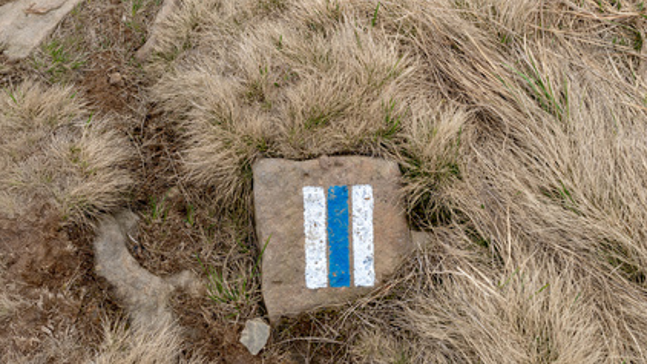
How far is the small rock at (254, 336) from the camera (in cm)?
221.7
